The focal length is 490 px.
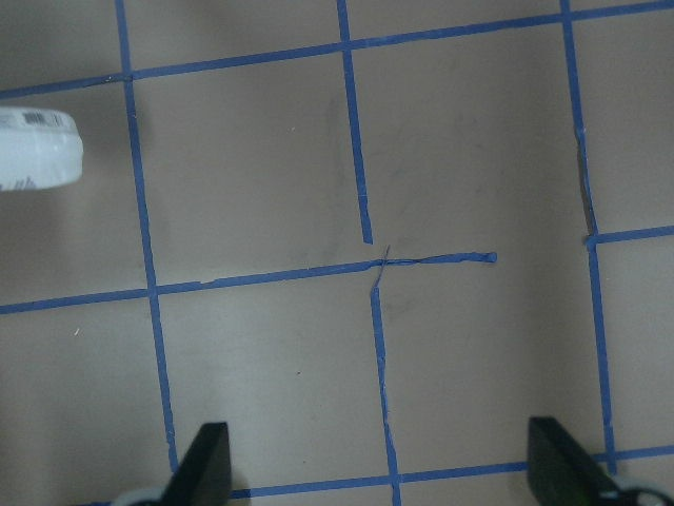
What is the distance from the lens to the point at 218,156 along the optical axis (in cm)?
53.5

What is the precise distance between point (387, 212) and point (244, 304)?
18.5cm

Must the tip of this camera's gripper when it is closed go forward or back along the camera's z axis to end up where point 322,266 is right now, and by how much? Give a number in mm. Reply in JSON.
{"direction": "forward", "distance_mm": 374}

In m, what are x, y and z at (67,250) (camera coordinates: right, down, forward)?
(-0.301, -0.005, 0.543)

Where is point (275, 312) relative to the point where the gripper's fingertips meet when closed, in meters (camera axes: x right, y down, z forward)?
(-0.081, 0.005, 0.377)

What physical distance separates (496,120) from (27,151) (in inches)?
17.70

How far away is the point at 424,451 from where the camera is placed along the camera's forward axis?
1.759ft

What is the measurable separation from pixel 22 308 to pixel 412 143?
470 mm

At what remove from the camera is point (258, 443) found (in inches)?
21.35

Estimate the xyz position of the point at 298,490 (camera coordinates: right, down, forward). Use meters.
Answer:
(-0.044, 0.262, 0.543)

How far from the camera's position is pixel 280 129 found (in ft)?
1.747

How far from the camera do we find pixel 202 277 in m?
0.539

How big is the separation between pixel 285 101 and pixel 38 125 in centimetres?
23.7

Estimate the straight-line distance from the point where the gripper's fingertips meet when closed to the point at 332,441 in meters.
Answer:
0.407

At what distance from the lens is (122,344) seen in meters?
0.544

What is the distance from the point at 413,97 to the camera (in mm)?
527

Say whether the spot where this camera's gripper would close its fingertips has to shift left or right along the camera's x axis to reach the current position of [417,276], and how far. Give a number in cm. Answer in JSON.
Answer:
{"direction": "right", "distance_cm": 7.4}

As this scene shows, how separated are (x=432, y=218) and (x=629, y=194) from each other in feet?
0.692

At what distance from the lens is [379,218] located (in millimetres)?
531

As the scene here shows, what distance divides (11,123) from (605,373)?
0.619 metres

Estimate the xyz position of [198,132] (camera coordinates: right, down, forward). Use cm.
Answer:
(-15.3, -13.4, 53.5)

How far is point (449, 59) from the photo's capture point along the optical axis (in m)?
0.525
